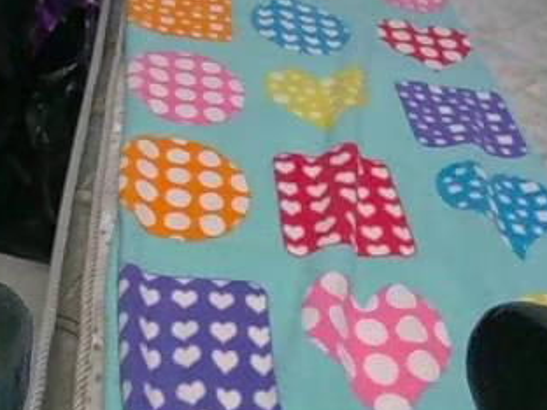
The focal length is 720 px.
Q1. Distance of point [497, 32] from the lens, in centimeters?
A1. 107.3 cm

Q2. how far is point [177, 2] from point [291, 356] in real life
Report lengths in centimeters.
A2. 55.0 cm

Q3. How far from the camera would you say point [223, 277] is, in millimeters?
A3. 554 mm

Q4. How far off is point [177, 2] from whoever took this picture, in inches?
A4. 35.5 in

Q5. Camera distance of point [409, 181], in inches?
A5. 28.1 in

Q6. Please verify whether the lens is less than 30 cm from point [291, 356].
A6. no

